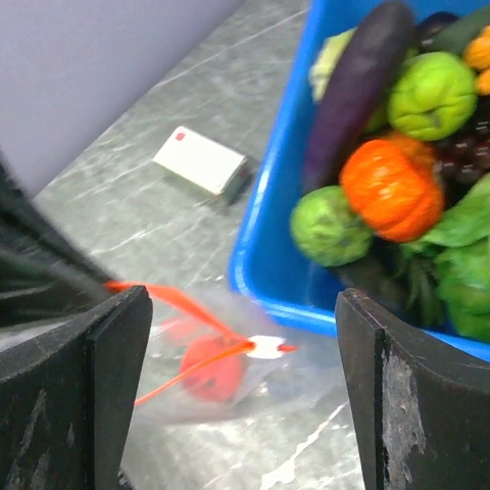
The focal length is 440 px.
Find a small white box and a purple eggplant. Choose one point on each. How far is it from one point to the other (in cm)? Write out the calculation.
Small white box: pixel (195, 158), depth: about 54.2 cm
Purple eggplant: pixel (363, 76), depth: about 34.2 cm
Gap in the image plane: about 16.1 cm
Depth gap = 54.2 - 34.2 = 20.0 cm
Total distance = sqrt(gap in the image plane^2 + depth gap^2) = sqrt(16.1^2 + 20.0^2) = 25.7 cm
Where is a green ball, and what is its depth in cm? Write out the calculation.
Location: (333, 237)
Edge pixels: (304, 197), (351, 261)
Apparent size = sqrt((351 - 304)^2 + (261 - 197)^2) = 79 px
True size: about 6.9 cm
Distance from the camera = focal length * true size / apparent size = 440 * 6.9 / 79 = 38.4 cm
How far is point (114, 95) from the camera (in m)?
0.651
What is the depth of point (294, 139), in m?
0.419
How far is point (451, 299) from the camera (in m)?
0.338
